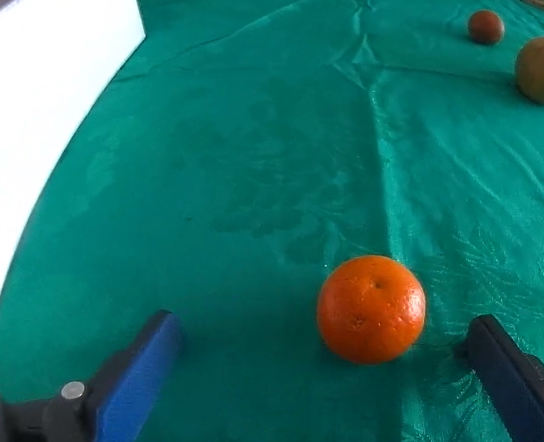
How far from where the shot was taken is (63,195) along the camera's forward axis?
6.60 inches

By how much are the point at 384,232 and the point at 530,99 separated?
16.1 cm

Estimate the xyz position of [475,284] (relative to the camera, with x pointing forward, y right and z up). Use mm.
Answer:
(113, 75, -24)

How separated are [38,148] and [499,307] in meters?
0.239

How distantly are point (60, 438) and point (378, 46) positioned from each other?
26.9 centimetres

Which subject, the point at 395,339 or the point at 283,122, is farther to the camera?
the point at 283,122

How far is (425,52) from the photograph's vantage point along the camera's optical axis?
0.707 ft

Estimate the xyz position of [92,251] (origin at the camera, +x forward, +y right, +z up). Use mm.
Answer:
(144, -82, -14)

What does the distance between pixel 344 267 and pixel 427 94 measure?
0.140m

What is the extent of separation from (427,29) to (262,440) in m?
0.302

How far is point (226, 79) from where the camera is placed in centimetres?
21.1

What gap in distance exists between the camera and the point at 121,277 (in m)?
0.134

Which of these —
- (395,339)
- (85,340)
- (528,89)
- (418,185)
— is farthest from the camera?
(528,89)

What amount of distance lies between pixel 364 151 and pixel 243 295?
0.287 feet

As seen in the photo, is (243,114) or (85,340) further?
(243,114)

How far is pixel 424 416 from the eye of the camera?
0.090 m

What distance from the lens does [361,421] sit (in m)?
0.093

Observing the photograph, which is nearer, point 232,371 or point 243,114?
point 232,371

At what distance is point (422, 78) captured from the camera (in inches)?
7.63

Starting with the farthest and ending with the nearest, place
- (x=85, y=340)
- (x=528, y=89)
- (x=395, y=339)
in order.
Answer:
(x=528, y=89) > (x=85, y=340) > (x=395, y=339)

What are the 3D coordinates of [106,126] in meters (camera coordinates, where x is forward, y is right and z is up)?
(0.199, -0.106, 0.058)

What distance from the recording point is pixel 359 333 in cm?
9.0

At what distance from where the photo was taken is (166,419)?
10.0 cm
